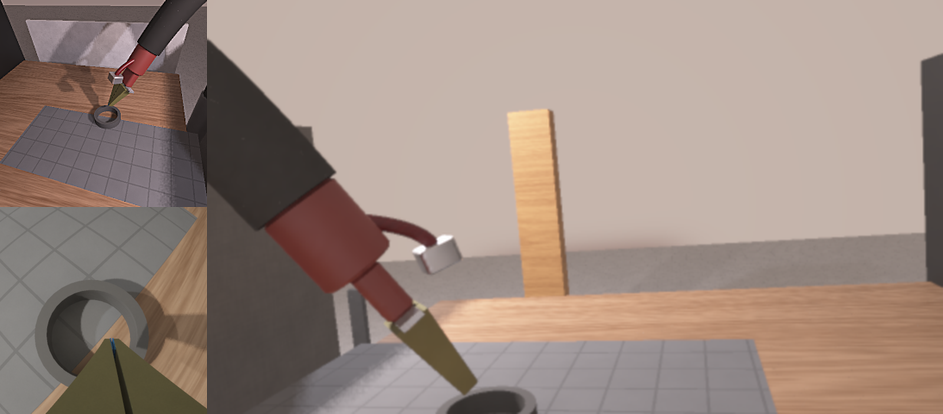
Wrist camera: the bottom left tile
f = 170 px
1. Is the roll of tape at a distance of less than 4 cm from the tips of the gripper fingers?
no
